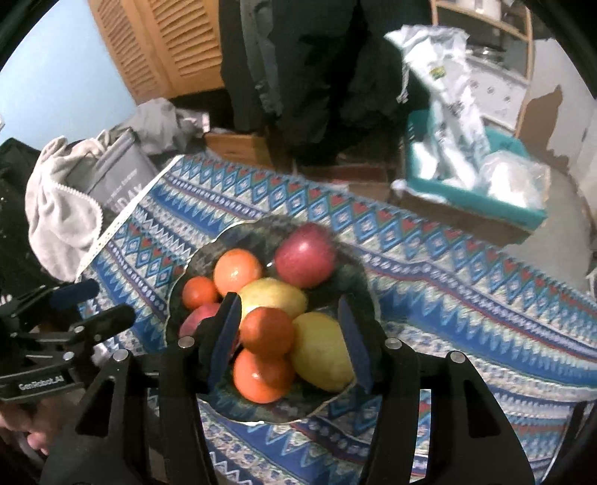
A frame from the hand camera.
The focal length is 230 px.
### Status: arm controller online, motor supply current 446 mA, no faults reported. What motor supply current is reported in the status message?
The reported motor supply current is 446 mA.

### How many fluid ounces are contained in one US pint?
One US pint contains 16 US fluid ounces.

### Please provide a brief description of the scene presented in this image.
The image shows a dark bowl of assorted fruit on a table covered with a blue patterned cloth, with black gripper fingers in the foreground and clothing and household items in the background.

### Tell me how far into the scene the point at (387, 271) sits, measured from the camera. I need it in centimeters.
26.2 cm.

### distance from camera to the dark green bowl at (194, 261)? I need it in centimeters.
28.7 cm.

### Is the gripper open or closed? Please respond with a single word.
Open

### closer one? the point at (447, 108) / the point at (396, 170)
The point at (447, 108).

### Estimate how far from the lens the blue patterned tablecloth at (448, 284) is. I need it in centimeters.
21.5 cm.

